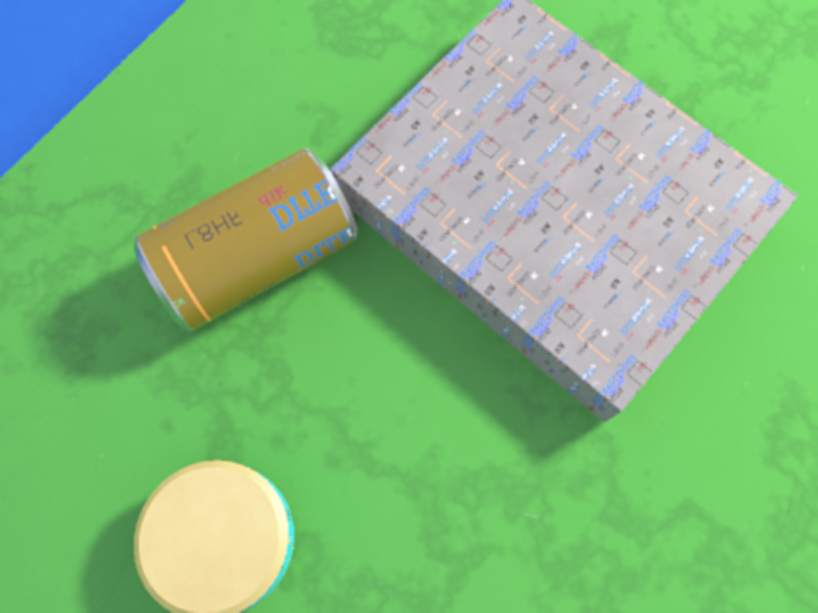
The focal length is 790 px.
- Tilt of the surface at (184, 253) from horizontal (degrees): 7
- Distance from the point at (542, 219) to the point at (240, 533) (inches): 10.0
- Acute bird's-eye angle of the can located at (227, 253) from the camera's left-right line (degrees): 31
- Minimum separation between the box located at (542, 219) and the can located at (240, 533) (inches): 6.4
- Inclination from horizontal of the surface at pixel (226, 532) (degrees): 0
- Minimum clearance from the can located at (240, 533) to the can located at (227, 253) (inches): 3.1
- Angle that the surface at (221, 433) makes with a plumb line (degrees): 90
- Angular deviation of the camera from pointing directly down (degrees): 17
